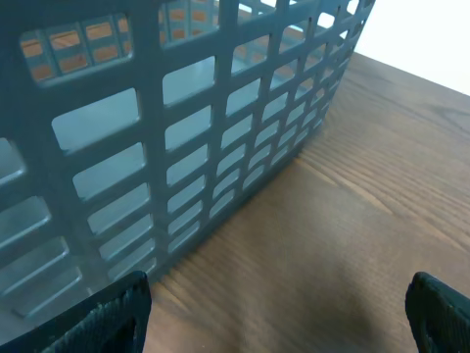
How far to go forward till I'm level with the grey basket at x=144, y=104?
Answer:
Around 3.6 centimeters forward.
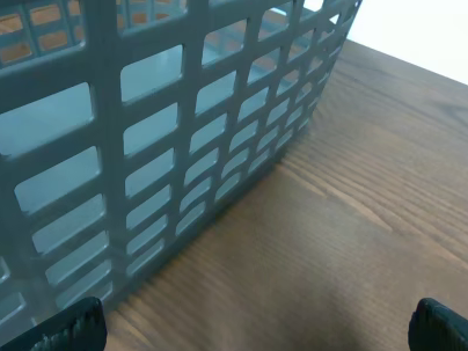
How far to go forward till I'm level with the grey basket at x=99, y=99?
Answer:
Around 3.6 centimeters forward.
